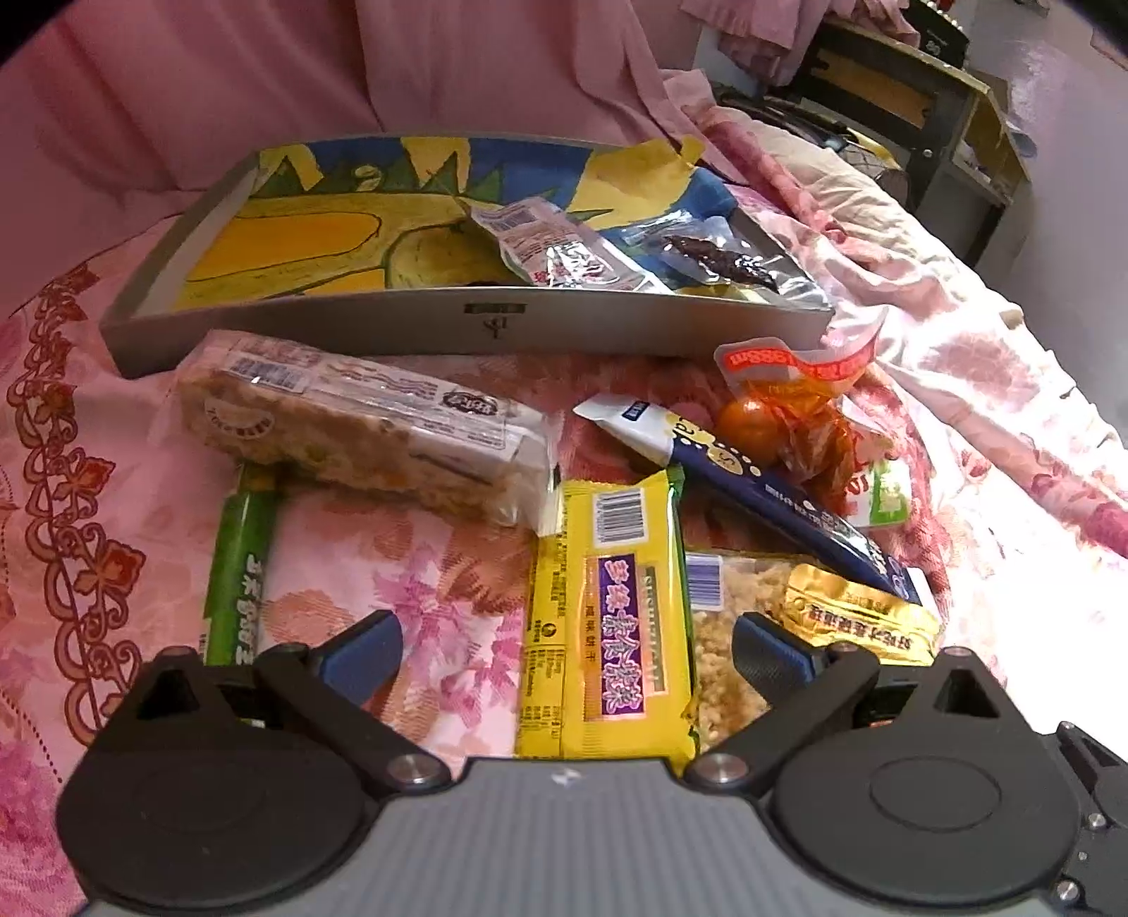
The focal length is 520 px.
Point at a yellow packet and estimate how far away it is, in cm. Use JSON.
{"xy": [608, 666], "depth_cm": 14.2}
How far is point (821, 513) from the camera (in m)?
0.203
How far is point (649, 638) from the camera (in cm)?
14.4
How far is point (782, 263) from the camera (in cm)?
26.4
